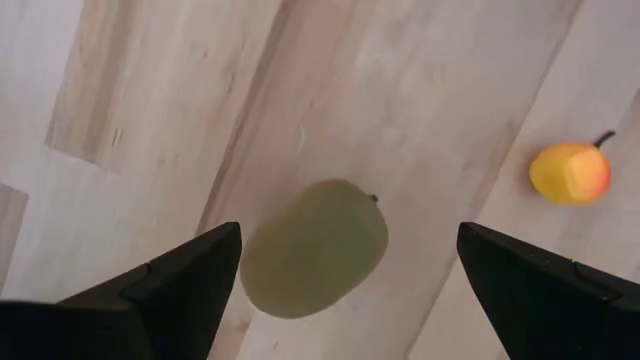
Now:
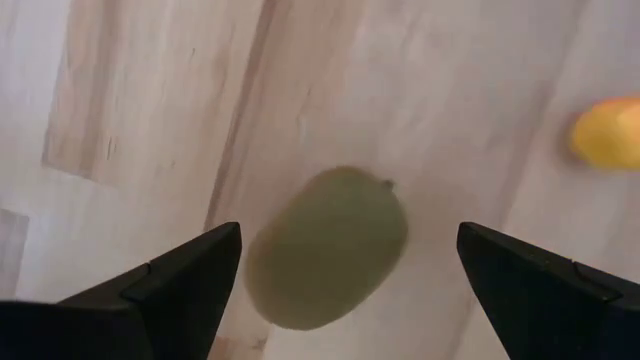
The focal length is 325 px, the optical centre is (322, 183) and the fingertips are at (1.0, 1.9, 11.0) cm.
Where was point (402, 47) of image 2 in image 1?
[398, 74]
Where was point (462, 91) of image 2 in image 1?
[445, 119]
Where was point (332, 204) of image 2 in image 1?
[322, 210]
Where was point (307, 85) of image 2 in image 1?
[309, 98]
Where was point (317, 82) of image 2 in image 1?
[318, 96]
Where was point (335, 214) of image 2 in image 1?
[324, 220]
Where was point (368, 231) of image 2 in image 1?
[352, 238]
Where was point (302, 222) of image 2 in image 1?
[292, 223]
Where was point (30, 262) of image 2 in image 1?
[25, 241]
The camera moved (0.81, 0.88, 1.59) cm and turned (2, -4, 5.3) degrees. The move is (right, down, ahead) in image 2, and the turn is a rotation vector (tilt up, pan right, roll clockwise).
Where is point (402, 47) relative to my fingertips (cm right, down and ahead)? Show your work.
Same point in image 1: (398, 74)
Lens distortion: small
With the camera's turn undone = (398, 74) rotated by (-2, 4, -5.3) degrees = (411, 77)
Parallax in y = 77 - 47 = 30 px
Pixels from centre = 77 - 183 = -106 px
Depth = (focal length * move down - pixels from centre * move ahead) / parallax = (325 * 0.88 - (-106) * 1.59) / 30 = (286 - (-168.54)) / 30 = 454.54 / 30 = 15.2 cm
Right of the camera = (x - centre x) * depth / focal length = (402 - 322) * 15.2 / 325 = 3.7 cm
Down from the camera = (y - centre y) * depth / focal length = (47 - 183) * 15.2 / 325 = -6.4 cm
From the fingertips = (right, down, depth) - fingertips = (3.7, -6.4, 15.2) - (1.0, 1.9, 11.0) = (2.7, -8.3, 4.2) cm
If I closed now, would that point be between the fingertips? no
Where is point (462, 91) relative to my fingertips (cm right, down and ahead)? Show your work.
Same point in image 1: (445, 119)
Lens distortion: small
With the camera's turn undone = (445, 119) rotated by (-2, 4, -5.3) degrees = (465, 117)
Parallax in y = 117 - 91 = 26 px
Pixels from centre = 117 - 183 = -66 px
Depth = (focal length * move down - pixels from centre * move ahead) / parallax = (325 * 0.88 - (-66) * 1.59) / 26 = (286 - (-104.94)) / 26 = 390.94 / 26 = 15.0 cm
Right of the camera = (x - centre x) * depth / focal length = (462 - 322) * 15.0 / 325 = 6.5 cm
Down from the camera = (y - centre y) * depth / focal length = (91 - 183) * 15.0 / 325 = -4.2 cm
From the fingertips = (right, down, depth) - fingertips = (6.5, -4.2, 15.0) - (1.0, 1.9, 11.0) = (5.5, -6.1, 4.0) cm
If I closed now, would that point be between the fingertips? no
